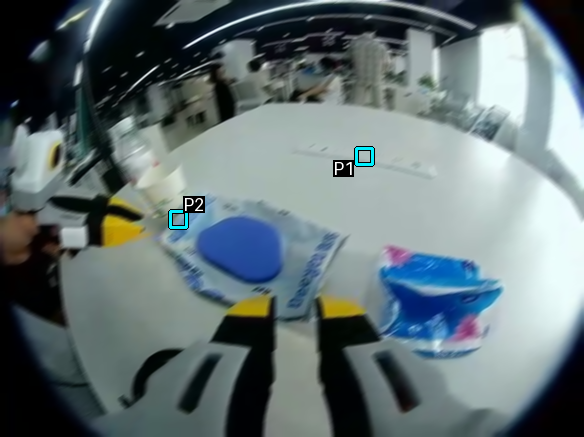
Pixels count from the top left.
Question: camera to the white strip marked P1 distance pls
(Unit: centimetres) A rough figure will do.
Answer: 36

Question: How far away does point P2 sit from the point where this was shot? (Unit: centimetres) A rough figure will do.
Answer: 22

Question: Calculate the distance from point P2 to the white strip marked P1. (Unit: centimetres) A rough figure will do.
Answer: 35

